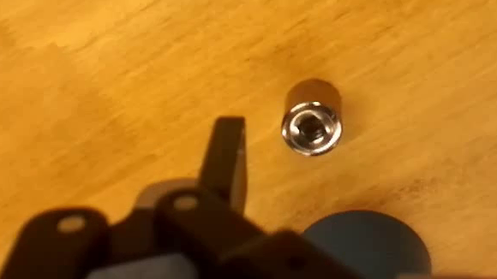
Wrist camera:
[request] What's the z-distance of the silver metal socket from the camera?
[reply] Approximately 267 mm.
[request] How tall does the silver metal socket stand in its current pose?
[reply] Its top is 39 mm up.
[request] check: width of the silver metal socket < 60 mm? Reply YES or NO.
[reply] YES
